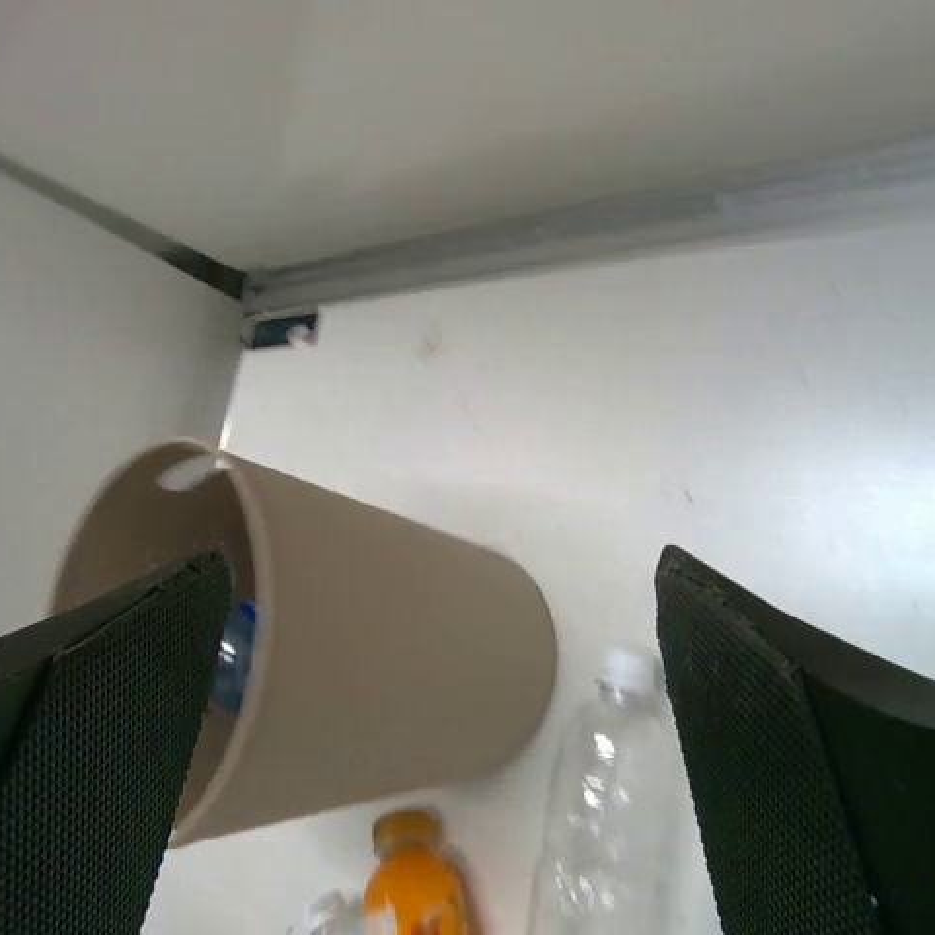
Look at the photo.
[request] A point one quarter of the way from the orange bottle @ x=415, y=895 toward the labelled bottle @ x=604, y=875 lies on which side of the orange bottle @ x=415, y=895, right or left?
[reply] right
[request] If a robot misplaced the orange bottle @ x=415, y=895 onto the labelled bottle @ x=604, y=875's location, which direction in the image fixes it, left or right?
[reply] left
[request] Turn this photo upside down. Is the white cap @ x=632, y=671 then to the left or right of the gripper?
[reply] left
